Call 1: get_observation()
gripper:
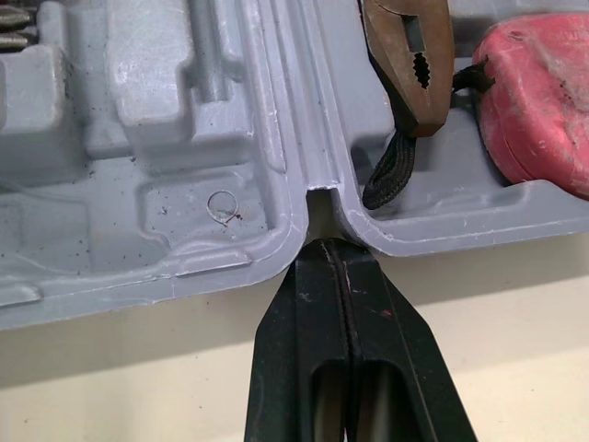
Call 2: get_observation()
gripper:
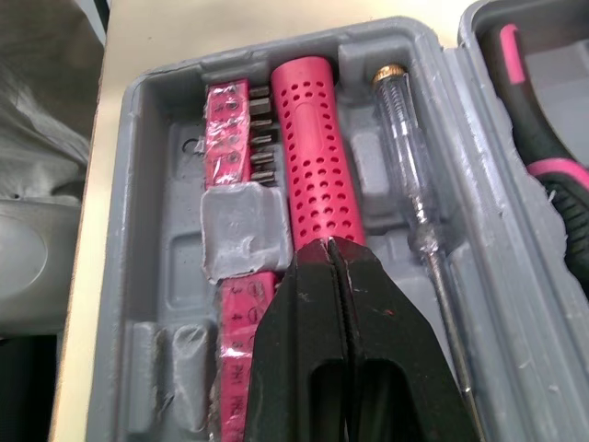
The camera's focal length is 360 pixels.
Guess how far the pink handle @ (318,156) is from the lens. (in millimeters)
It's roughly 119 millimetres from the lens.
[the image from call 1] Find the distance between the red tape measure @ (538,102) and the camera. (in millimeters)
Roughly 95 millimetres.
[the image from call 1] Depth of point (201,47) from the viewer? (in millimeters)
Maybe 93 millimetres.
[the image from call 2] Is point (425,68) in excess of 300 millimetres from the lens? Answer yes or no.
No.
